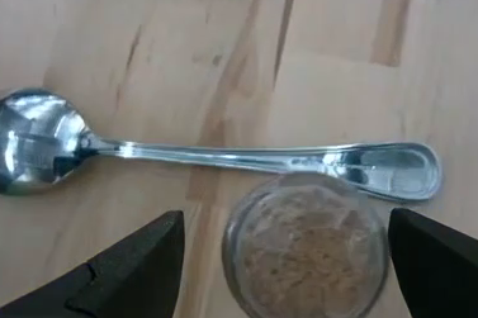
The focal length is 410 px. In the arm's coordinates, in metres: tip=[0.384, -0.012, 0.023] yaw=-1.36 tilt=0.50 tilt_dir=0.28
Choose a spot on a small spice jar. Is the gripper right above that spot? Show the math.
Small spice jar: at (307, 255)
Spot straight below the gripper: (287, 226)
Offset right in the picture ≈ 0.003 m
Offset up in the picture ≈ -0.007 m
Picture right, in the arm's axes = (cos(yaw), sin(yaw)) = (cos(-1.36), sin(-1.36)) = (0.209, -0.978)
Picture up, in the arm's axes = (-sin(yaw), cos(yaw)) = (0.978, 0.209)
Move = offset right × picture right + offset up × picture up = 0.003 × (0.209, -0.978) + (-0.007) × (0.978, 0.209) = (-0.006, -0.004) m
Goal = tip + move = (0.384, -0.012) + (-0.006, -0.004) = (0.378, -0.016) m
Length of the move = √((-0.006)² + (-0.004)²) = 0.007 m
Lined up (within 0.02 m)? 0.007 < 0.02, so yes
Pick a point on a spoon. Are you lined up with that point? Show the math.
Spoon: at (194, 157)
Spot straight below the gripper: (287, 226)
Offset right in the picture ≈ -0.031 m
Offset up in the picture ≈ 0.023 m
Picture right, in the arm's axes = (cos(yaw), sin(yaw)) = (cos(-1.36), sin(-1.36)) = (0.209, -0.978)
Picture up, in the arm's axes = (-sin(yaw), cos(yaw)) = (0.978, 0.209)
Move = offset right × picture right + offset up × picture up = -0.031 × (0.209, -0.978) + 0.023 × (0.978, 0.209) = (0.016, 0.035) m
Goal = tip + move = (0.384, -0.012) + (0.016, 0.035) = (0.400, 0.023) m
Length of the move = √(0.016² + 0.035²) = 0.038 m
Lined up (within 0.02 m)? 0.038 ≥ 0.02, so no
